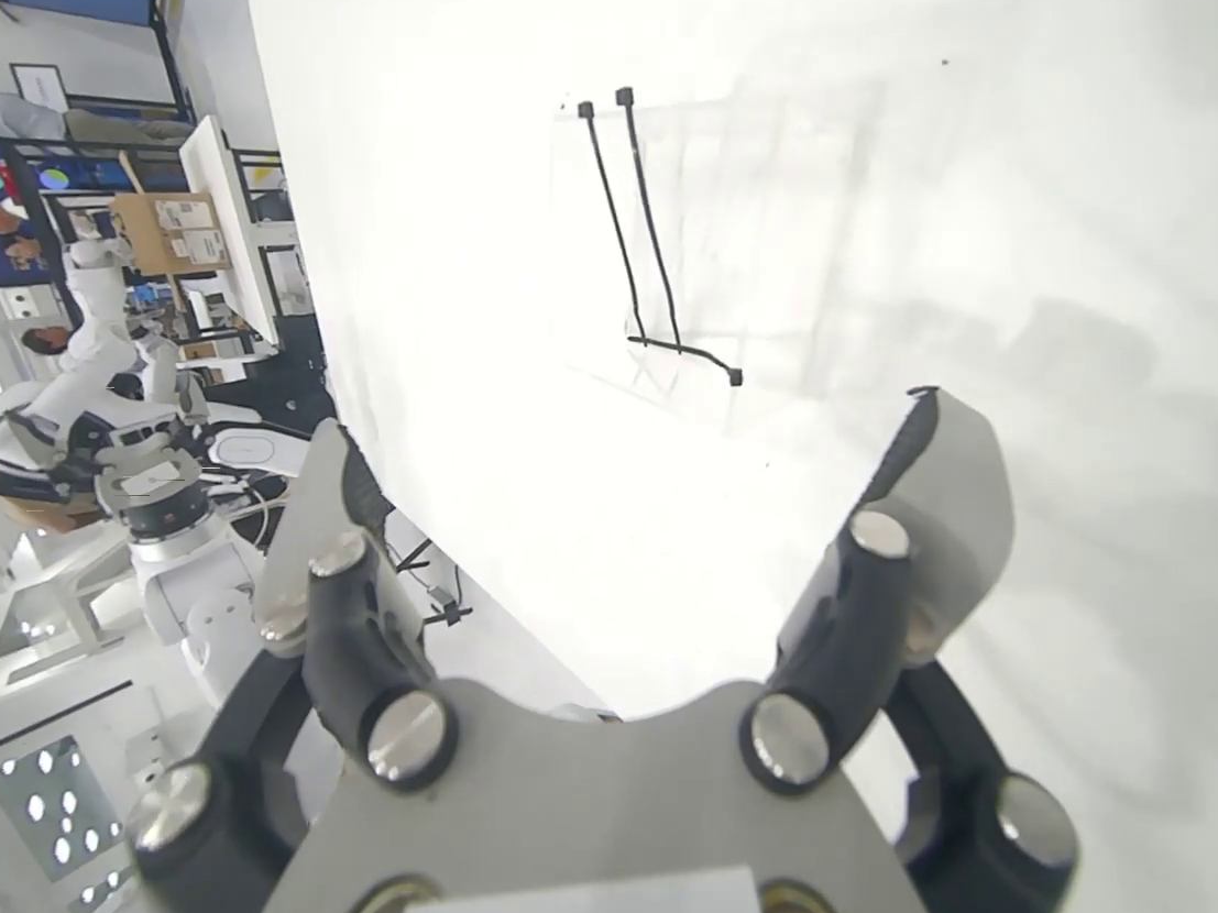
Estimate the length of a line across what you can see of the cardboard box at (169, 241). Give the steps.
Actual size ≈ 23.1 cm
Opposite edges: (169, 194), (169, 274)
Size in the image = 274 - 194 = 80 px
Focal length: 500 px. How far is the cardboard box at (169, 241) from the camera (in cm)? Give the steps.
Distance from the camera = focal length × actual size / size in the image = 500 × 23.1 / 80 = 144.4 cm
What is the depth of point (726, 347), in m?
0.194
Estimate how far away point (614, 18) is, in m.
0.191
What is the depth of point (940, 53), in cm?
12.5
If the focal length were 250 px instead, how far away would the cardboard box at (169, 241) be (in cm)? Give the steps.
Distance from the camera = focal length × actual size / size in the image = 250 × 23.1 / 80 = 72.2 cm
